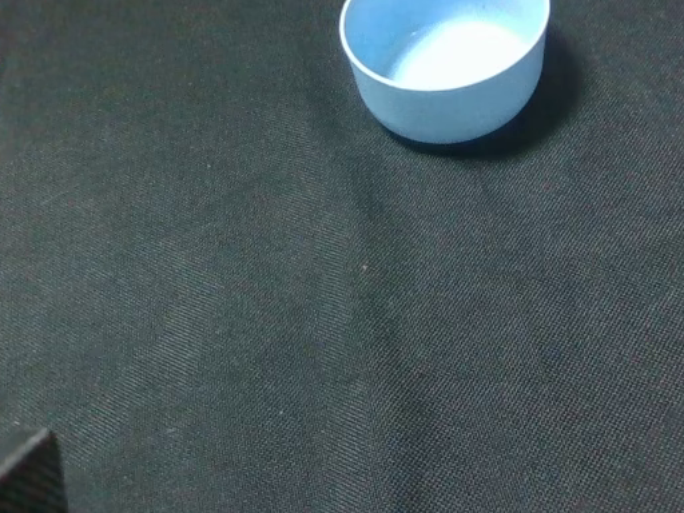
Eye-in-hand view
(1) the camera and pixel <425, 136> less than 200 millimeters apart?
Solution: no
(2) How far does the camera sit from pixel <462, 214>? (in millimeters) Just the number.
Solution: 434
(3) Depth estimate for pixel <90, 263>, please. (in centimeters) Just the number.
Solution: 46.0
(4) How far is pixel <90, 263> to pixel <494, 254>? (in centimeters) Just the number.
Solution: 22.5
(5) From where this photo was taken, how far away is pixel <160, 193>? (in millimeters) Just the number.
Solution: 481
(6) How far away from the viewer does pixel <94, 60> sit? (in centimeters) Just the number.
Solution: 55.6
